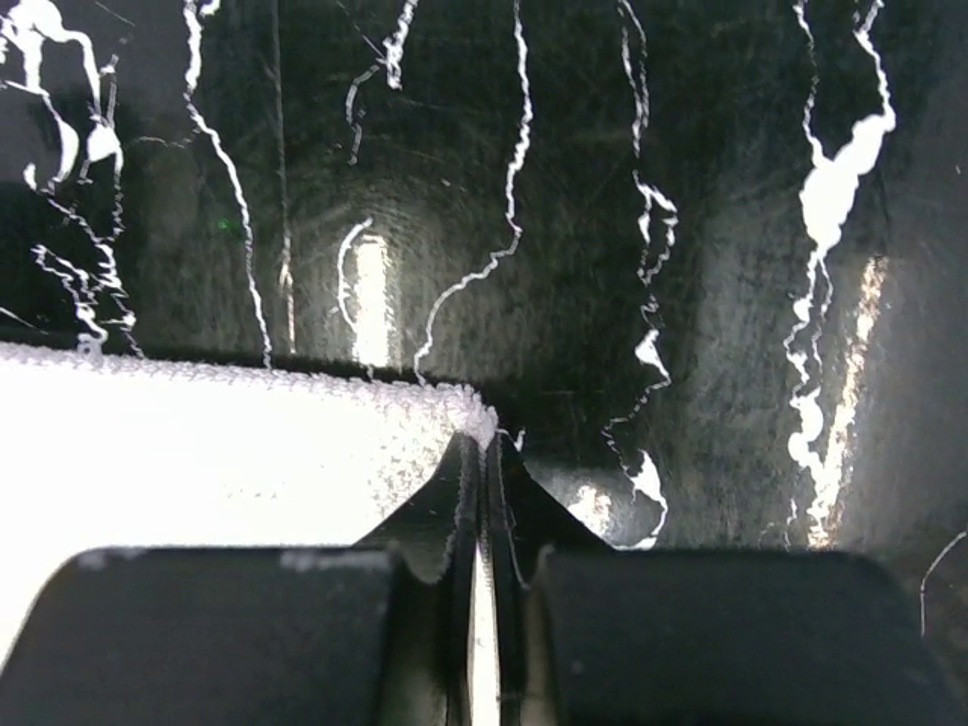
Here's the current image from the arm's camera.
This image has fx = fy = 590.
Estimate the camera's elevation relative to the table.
It's 142 millimeters up.
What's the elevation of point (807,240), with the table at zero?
It's 0 millimeters up.
